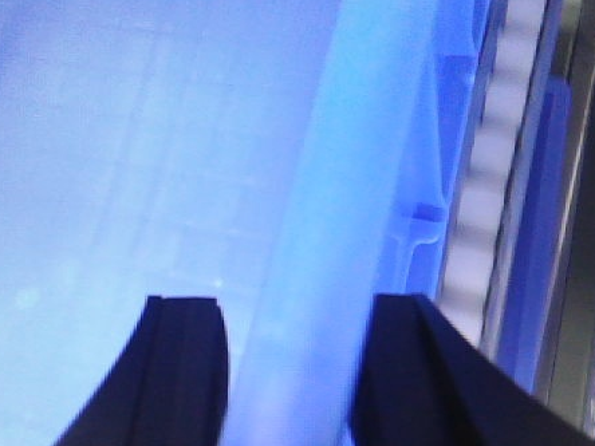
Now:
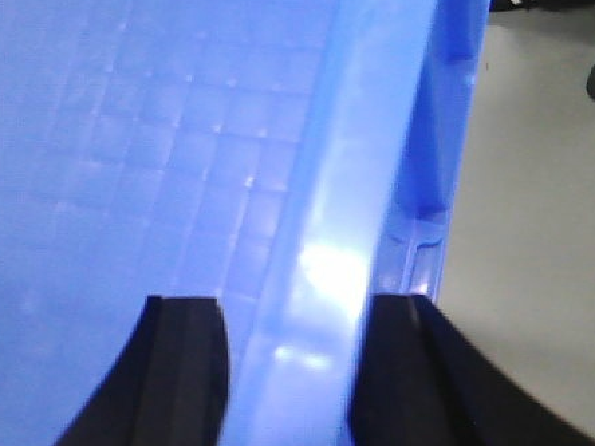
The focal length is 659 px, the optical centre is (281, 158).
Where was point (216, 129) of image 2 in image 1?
[211, 130]
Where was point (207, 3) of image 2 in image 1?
[206, 1]
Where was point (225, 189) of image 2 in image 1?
[225, 188]
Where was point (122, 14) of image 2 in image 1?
[121, 12]
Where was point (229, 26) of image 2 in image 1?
[229, 24]
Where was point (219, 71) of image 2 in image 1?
[218, 69]
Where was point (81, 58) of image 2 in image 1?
[80, 56]
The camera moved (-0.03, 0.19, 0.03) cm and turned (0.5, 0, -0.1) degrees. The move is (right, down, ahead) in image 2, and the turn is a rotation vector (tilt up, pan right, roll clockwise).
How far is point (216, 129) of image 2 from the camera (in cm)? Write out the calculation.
Match in image 1: (211, 130)
Lens distortion: small
Without the rotation = (211, 130) rotated by (-0.5, 0, 0.1) degrees = (211, 136)
Shift in y = 136 - 129 = 7 px, too small to triangulate
Depth by eye ≈ 29.3 cm
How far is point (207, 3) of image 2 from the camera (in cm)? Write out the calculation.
Match in image 1: (206, 1)
Lens distortion: small
Without the rotation = (206, 1) rotated by (-0.5, 0, 0.1) degrees = (206, 7)
Shift in y = 7 - 3 = 4 px, too small to triangulate
Depth by eye ≈ 31.8 cm
